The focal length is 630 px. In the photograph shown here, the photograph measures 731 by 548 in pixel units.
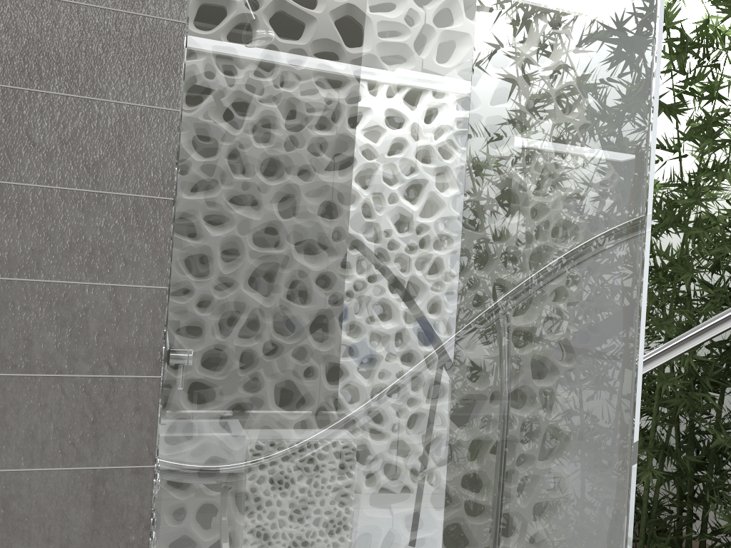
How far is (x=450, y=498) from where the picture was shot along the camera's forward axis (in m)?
1.10

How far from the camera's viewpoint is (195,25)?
0.96 m

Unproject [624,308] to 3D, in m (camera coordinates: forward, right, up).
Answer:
(1.21, 0.49, -0.07)

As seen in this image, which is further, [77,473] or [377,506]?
[377,506]

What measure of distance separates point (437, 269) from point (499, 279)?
0.12 meters

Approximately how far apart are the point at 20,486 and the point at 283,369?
0.40 m

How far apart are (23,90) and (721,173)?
312 centimetres

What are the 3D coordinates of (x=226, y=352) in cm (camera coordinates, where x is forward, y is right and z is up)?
(98, -21, -12)

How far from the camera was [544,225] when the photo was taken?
1.15m

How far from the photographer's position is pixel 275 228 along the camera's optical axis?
1.00 meters

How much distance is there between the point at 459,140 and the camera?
1098mm

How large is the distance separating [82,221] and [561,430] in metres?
0.89

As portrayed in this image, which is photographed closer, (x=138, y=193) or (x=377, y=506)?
(x=138, y=193)

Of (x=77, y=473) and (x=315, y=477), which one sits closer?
(x=77, y=473)

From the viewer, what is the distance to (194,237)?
3.15 feet

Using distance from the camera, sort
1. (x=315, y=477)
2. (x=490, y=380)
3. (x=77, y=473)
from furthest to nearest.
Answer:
(x=490, y=380) → (x=315, y=477) → (x=77, y=473)

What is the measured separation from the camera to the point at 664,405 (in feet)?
12.8

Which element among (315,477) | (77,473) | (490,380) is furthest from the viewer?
(490,380)

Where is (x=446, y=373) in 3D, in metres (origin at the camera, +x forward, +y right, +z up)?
(1.09, 0.14, -0.17)

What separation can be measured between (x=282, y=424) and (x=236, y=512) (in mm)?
150

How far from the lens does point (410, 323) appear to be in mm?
1072

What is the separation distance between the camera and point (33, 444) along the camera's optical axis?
89 centimetres

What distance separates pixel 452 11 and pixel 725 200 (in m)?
4.21
